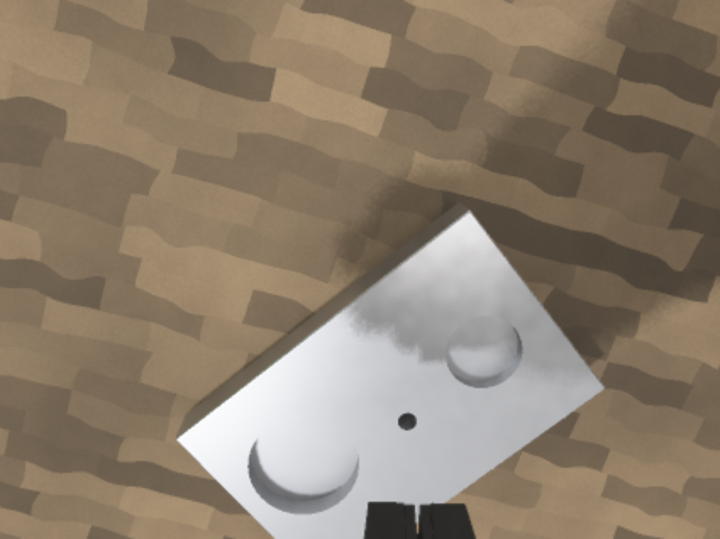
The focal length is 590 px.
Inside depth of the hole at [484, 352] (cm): 0.4 centimetres
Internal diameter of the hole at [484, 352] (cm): 2.3 centimetres
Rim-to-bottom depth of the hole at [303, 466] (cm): 0.7 centimetres
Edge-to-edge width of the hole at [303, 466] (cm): 3.4 centimetres
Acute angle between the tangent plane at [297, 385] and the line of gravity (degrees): 90°
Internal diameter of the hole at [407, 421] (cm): 0.6 centimetres
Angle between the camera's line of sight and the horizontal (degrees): 73°
